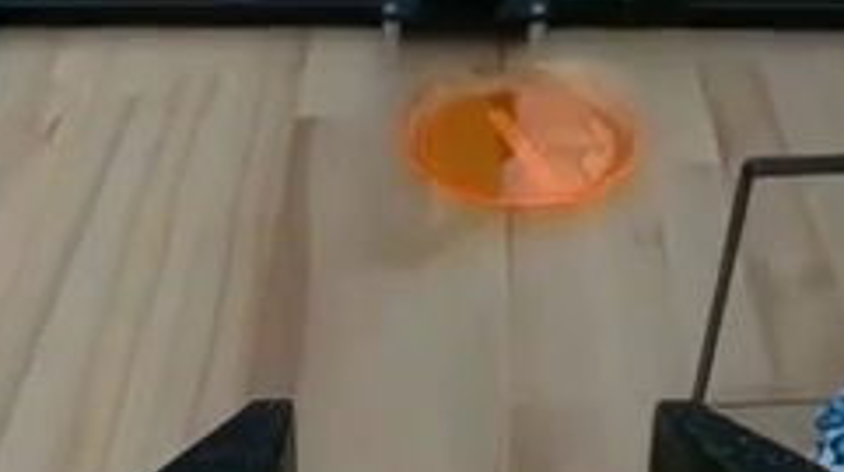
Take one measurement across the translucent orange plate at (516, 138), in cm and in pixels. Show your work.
True span ≈ 15.1 cm
Edges: (404, 138), (635, 138)
Span in pixels = 635 - 404 = 231 px
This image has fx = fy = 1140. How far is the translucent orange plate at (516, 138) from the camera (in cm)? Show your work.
Depth = focal length × true span / span in pixels = 1140 × 15.1 / 231 = 74.5 cm
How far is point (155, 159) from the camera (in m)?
0.74
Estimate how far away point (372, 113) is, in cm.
77.3
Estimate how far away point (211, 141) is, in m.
0.75
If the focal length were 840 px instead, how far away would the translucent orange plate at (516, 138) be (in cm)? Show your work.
Depth = focal length × true span / span in pixels = 840 × 15.1 / 231 = 54.9 cm
